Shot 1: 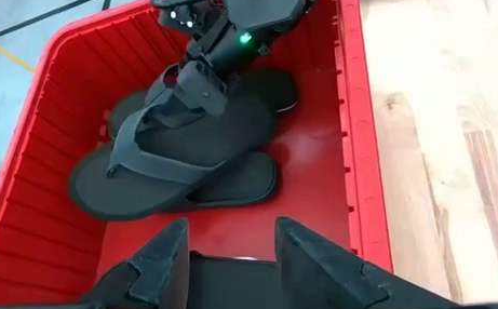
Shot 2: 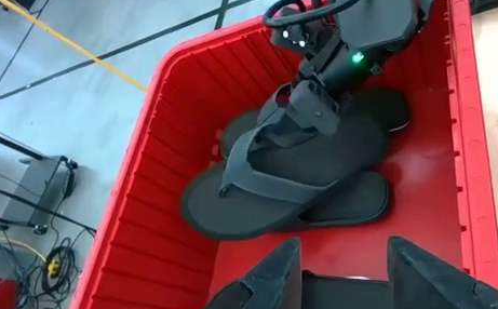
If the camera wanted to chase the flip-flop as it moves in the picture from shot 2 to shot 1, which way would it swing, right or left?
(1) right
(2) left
(2)

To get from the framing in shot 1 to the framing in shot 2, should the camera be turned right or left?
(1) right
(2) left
(2)

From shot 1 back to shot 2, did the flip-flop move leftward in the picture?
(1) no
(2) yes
(1)

